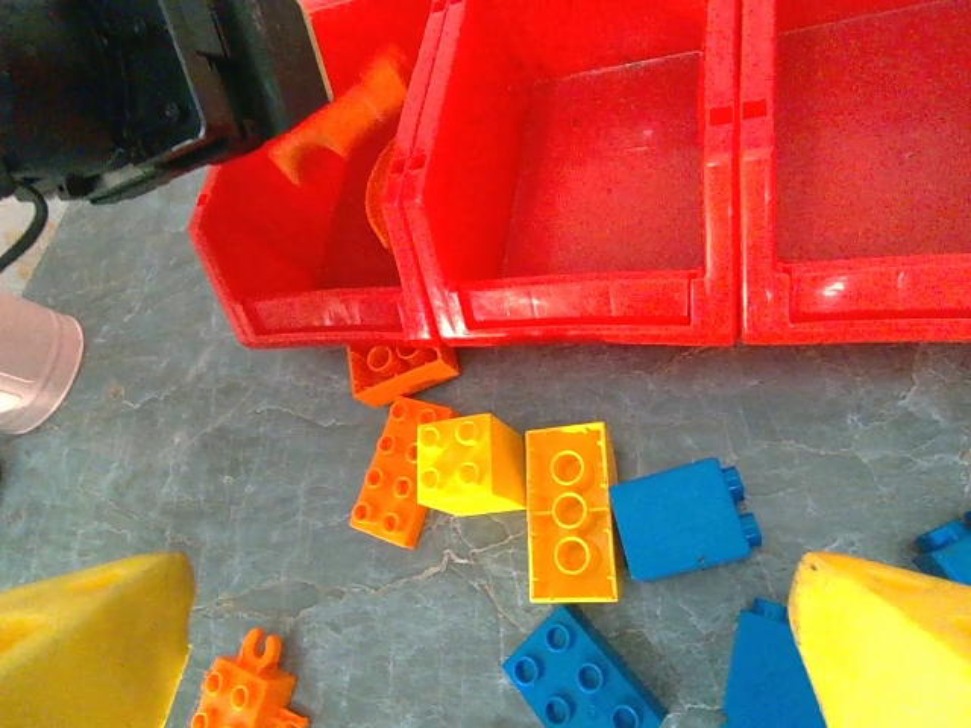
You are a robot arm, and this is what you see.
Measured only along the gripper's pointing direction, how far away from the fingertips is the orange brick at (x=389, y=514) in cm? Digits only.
13
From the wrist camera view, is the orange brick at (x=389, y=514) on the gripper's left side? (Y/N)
Y
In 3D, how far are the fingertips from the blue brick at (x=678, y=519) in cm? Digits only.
12
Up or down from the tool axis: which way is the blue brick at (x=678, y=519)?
down
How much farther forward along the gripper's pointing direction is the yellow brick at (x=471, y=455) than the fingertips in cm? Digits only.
12
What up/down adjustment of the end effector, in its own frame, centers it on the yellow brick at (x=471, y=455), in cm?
down by 6
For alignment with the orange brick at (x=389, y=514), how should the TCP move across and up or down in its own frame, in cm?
left by 4; down by 10
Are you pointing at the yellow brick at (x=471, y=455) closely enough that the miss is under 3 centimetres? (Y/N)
N
